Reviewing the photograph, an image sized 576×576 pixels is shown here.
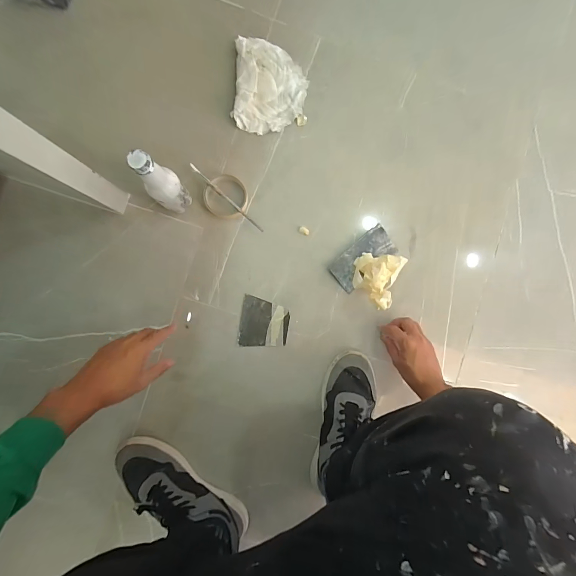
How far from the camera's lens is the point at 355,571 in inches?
12.98

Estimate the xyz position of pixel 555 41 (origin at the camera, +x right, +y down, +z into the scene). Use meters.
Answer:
(0.563, -0.520, 0.653)

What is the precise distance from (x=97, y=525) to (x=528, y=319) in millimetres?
958

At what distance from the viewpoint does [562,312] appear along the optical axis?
26.03 inches

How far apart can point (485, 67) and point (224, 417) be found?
2.993ft

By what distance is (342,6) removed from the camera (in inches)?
25.44

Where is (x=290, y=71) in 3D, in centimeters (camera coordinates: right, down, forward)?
(0.5, -44.4, 63.5)

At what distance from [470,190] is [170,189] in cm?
59.6

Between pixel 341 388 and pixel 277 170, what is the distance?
0.456m

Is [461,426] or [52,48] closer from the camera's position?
[461,426]

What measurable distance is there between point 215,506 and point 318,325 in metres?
0.377

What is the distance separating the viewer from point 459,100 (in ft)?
2.155

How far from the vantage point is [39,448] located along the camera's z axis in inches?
13.26

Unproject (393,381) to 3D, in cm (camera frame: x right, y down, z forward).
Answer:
(22.0, 19.4, 64.2)

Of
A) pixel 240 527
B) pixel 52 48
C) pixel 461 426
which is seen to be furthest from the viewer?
pixel 52 48

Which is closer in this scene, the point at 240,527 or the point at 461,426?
the point at 461,426

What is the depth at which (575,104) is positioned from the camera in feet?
2.138

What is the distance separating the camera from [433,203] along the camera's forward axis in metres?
0.652

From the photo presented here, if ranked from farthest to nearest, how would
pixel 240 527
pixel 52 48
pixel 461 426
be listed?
pixel 52 48, pixel 240 527, pixel 461 426

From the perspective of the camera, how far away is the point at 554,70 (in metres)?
0.641

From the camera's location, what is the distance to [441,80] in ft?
2.157

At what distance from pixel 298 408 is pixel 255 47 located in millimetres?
729
